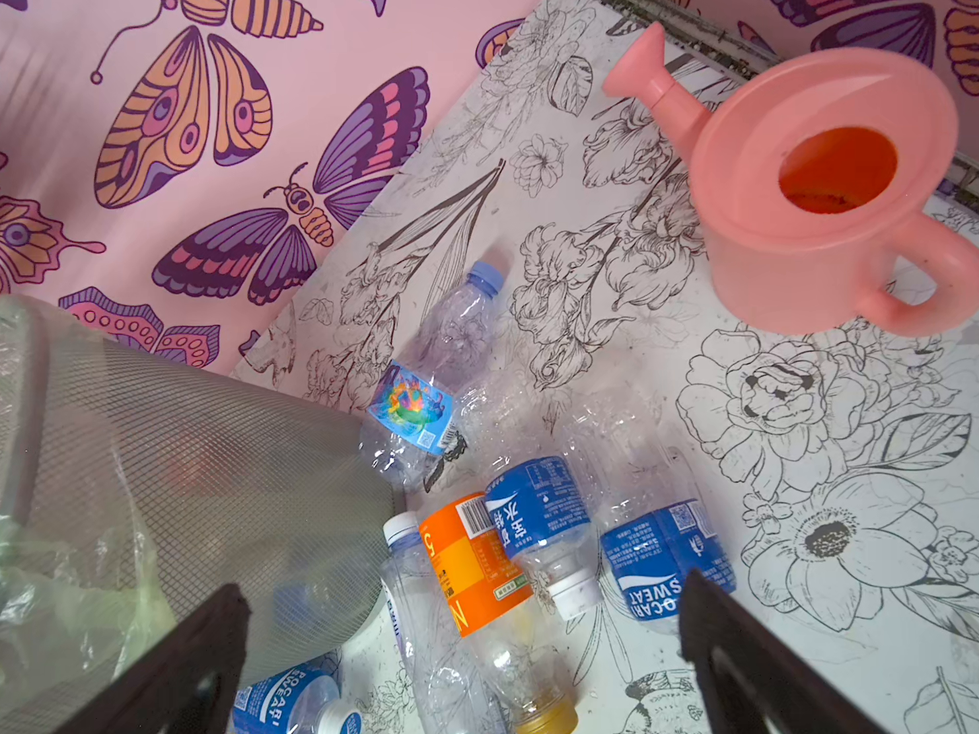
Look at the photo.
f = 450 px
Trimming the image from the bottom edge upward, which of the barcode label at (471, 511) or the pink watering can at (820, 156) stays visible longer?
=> the pink watering can
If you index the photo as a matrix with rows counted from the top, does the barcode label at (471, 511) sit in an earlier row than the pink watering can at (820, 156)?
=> no
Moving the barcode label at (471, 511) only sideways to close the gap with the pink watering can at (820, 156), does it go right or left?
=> right
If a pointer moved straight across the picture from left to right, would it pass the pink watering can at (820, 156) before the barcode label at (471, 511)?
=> no
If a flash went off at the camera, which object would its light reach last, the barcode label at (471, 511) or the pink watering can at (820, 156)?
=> the barcode label
